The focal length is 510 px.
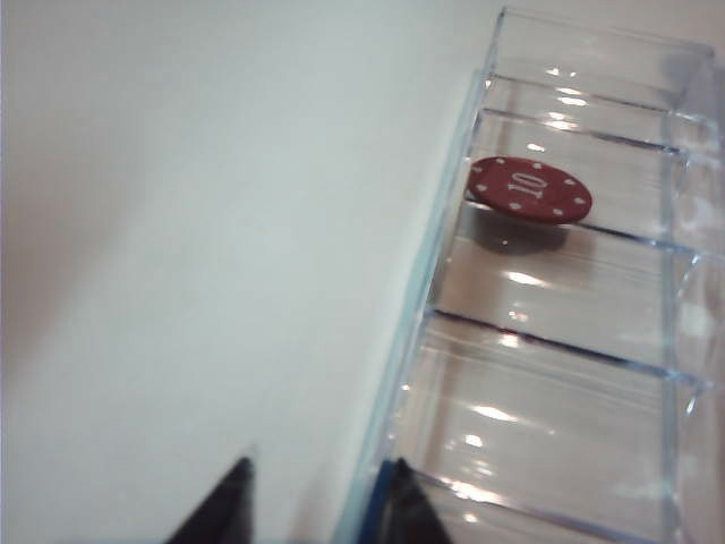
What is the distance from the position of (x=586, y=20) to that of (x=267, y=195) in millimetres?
165

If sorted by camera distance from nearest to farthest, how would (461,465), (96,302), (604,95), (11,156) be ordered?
(461,465), (96,302), (11,156), (604,95)

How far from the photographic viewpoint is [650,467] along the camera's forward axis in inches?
5.06

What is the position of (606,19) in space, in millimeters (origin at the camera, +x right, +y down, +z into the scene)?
(104, -112, 229)

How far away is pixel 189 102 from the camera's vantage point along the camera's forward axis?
0.196m

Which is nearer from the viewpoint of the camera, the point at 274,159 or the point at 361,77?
the point at 274,159

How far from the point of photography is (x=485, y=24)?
226mm

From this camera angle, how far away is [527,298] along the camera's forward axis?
15.4cm

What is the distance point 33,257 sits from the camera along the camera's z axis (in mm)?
158

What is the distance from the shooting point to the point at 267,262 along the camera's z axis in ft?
0.522

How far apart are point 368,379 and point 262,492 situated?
3.8 cm

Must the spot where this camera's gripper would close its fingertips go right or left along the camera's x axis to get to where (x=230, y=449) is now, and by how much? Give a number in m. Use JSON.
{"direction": "left", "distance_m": 0.026}

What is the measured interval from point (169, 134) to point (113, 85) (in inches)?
1.47

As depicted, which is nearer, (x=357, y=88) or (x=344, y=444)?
(x=344, y=444)

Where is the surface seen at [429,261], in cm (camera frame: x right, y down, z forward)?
(1.8, -0.4, 16.0)

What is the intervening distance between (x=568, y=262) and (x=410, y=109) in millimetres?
83

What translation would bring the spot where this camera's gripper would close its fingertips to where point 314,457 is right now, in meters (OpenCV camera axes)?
(-0.005, 0.008, 0.034)

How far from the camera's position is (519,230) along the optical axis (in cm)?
16.7

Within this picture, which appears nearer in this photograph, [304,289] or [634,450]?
[634,450]

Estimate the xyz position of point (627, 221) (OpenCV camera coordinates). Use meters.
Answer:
(0.084, -0.017, 0.170)

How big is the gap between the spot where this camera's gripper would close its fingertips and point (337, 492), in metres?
0.033

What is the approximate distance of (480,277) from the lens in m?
0.157

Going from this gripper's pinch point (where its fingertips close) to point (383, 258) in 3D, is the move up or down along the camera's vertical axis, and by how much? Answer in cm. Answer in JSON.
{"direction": "up", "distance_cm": 4.2}

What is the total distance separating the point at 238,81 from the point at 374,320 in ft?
0.384

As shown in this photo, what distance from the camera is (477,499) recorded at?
0.124 meters

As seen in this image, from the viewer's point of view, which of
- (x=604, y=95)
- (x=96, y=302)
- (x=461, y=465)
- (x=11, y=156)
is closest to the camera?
(x=461, y=465)

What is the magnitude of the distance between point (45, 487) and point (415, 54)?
194 millimetres
